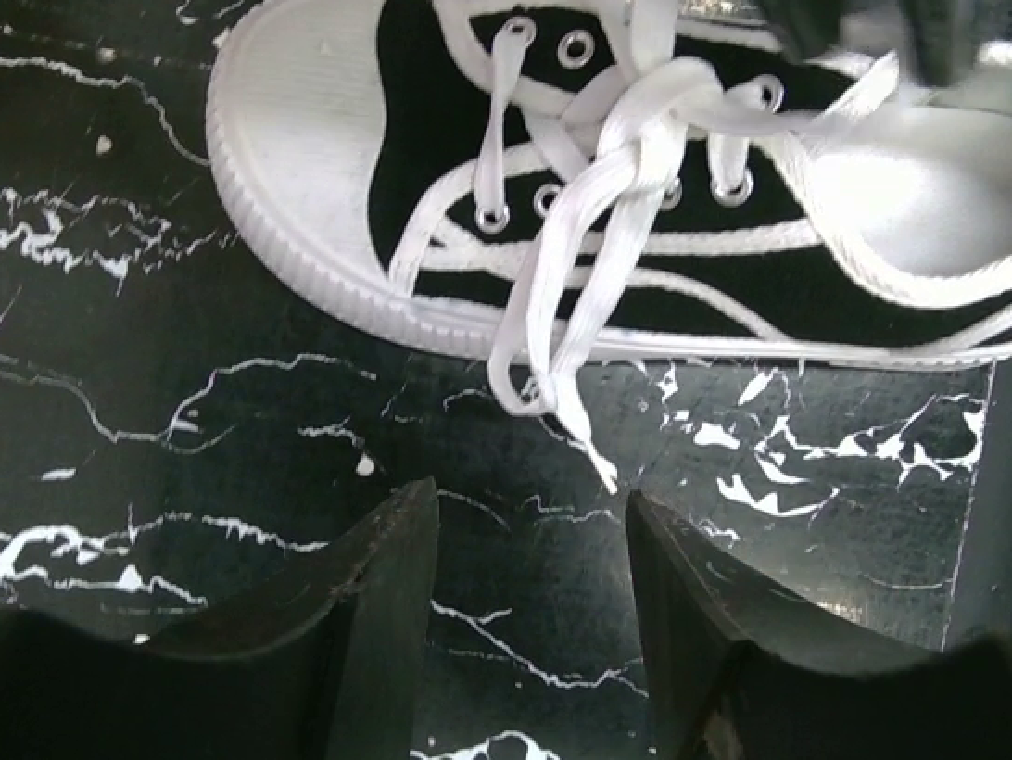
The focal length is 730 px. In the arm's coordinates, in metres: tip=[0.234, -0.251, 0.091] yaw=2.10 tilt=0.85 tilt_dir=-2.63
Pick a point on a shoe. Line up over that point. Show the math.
Shoe: pixel (392, 102)
Going straight down, the gripper lands at: (531, 468)
Offset right in the picture ~ -0.037 m
Offset up in the picture ~ 0.095 m
Picture right, in the arm's axes = (cos(yaw), sin(yaw)) = (cos(2.10), sin(2.10)) = (-0.505, 0.863)
Picture up, in the arm's axes = (-sin(yaw), cos(yaw)) = (-0.863, -0.505)
Move = offset right * picture right + offset up * picture up = -0.037 * (-0.505, 0.863) + 0.095 * (-0.863, -0.505) = (-0.063, -0.080) m
New position = tip + move = (0.234, -0.251) + (-0.063, -0.080) = (0.171, -0.331) m
Distance to move = sqrt((-0.063)**2 + (-0.080)**2) = 0.102 m
Lined up to begin with (within 0.02 m)? 0.102 >= 0.02, so no
